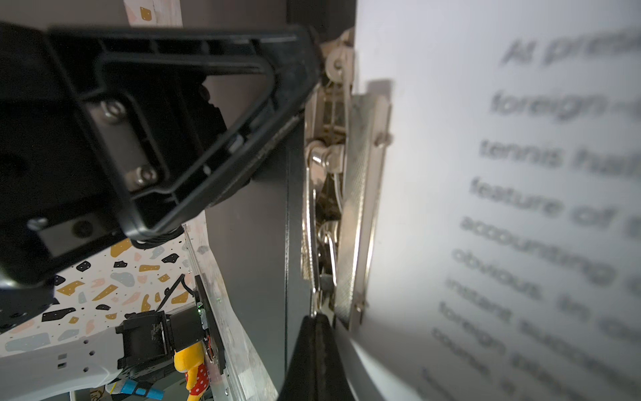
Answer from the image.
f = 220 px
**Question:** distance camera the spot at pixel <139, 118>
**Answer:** 78 mm

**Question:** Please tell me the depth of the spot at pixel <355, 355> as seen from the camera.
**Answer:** 80 mm

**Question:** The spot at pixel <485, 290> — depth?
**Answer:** 45 mm

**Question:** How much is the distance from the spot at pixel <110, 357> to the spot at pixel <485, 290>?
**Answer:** 483 mm

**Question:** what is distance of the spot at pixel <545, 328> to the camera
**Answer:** 40 mm

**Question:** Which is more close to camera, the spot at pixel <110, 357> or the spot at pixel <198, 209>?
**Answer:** the spot at pixel <198, 209>

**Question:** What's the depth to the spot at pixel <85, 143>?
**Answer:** 76 mm

